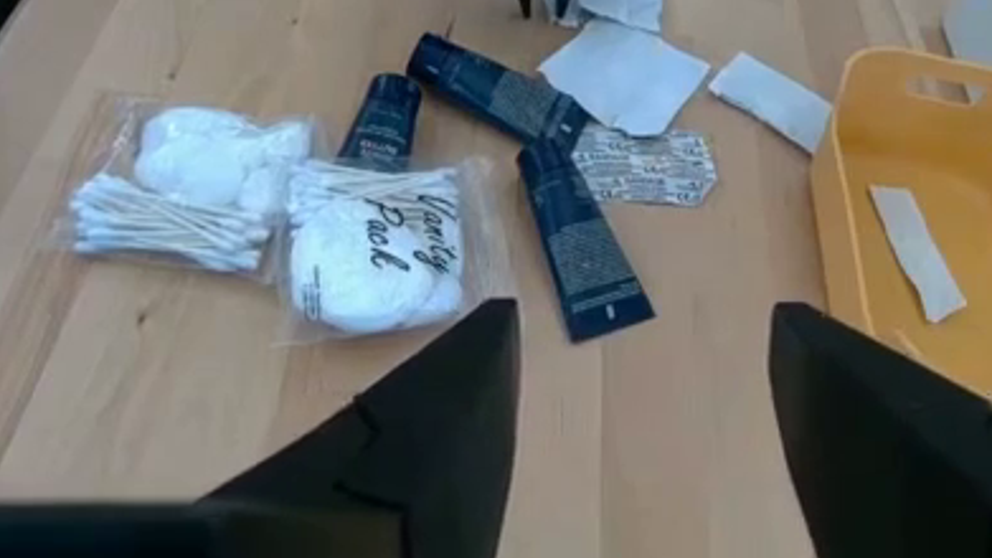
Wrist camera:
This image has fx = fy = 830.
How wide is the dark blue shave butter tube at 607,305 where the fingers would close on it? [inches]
1.4 in.
